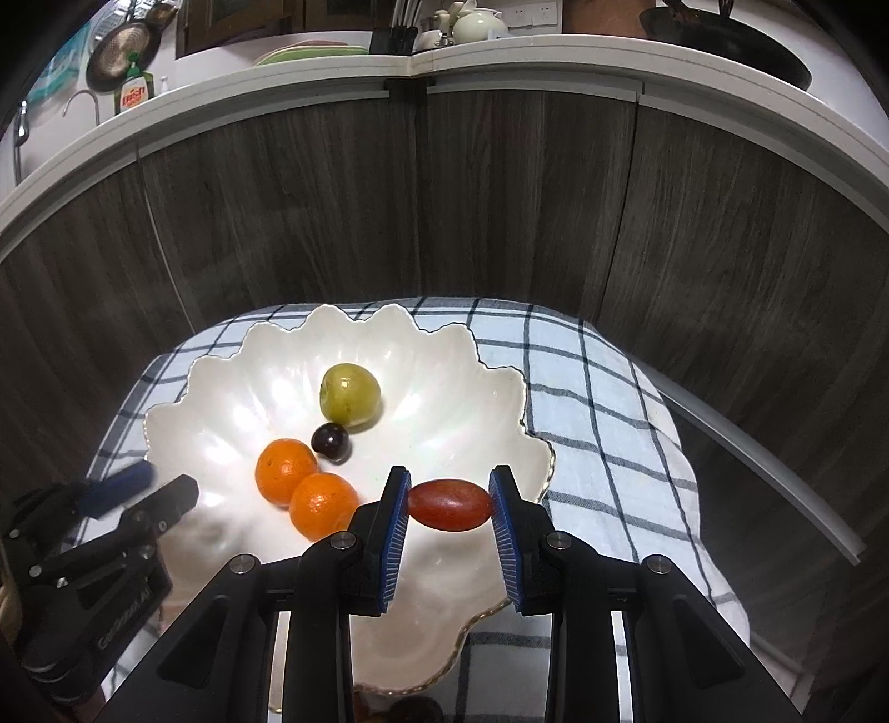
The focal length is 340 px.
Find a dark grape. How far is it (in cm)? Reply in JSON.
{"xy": [330, 441], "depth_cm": 22.6}
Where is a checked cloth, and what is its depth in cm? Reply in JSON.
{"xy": [600, 424], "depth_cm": 26.6}
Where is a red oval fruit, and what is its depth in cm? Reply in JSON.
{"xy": [450, 504], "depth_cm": 10.6}
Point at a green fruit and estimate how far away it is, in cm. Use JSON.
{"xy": [350, 394], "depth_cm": 23.6}
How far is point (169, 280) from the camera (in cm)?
34.9
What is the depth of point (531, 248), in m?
0.445
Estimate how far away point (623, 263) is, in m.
0.351
